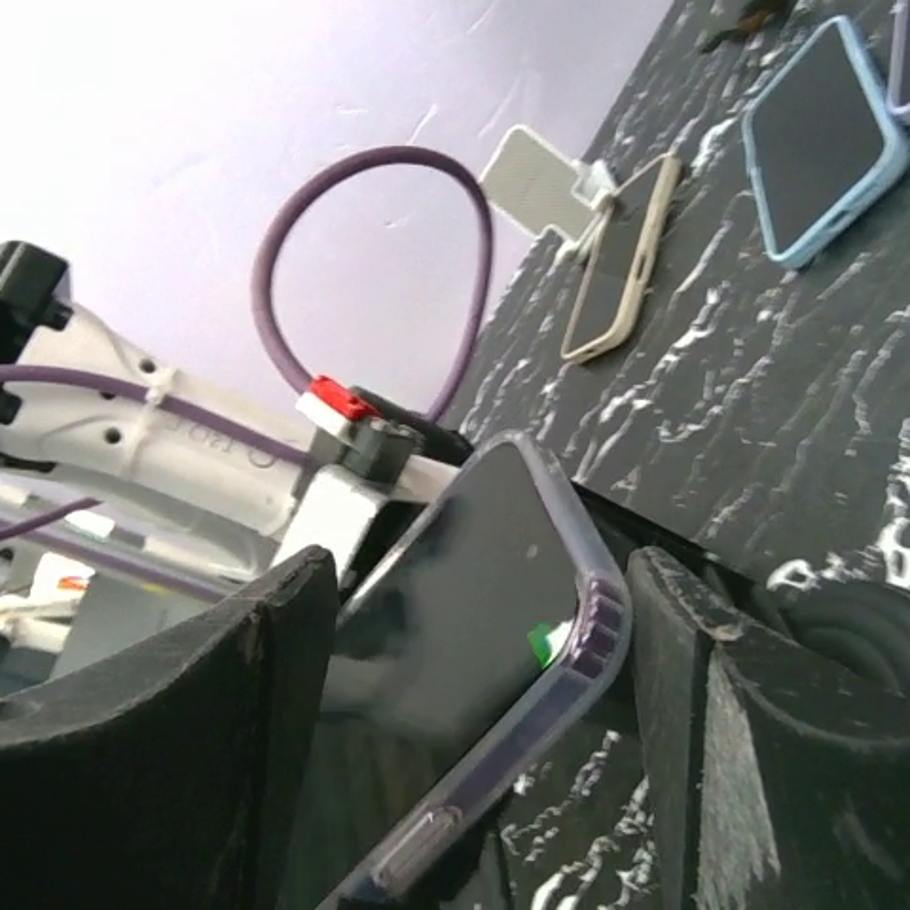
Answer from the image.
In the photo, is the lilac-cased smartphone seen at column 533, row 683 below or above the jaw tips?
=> In the photo, the lilac-cased smartphone seen at column 533, row 683 is below the jaw tips.
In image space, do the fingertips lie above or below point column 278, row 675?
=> In the 2D image, the fingertips are above point column 278, row 675.
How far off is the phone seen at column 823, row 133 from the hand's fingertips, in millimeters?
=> It's 350 millimeters.
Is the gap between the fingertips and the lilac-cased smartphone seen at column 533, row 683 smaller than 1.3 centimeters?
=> Nope
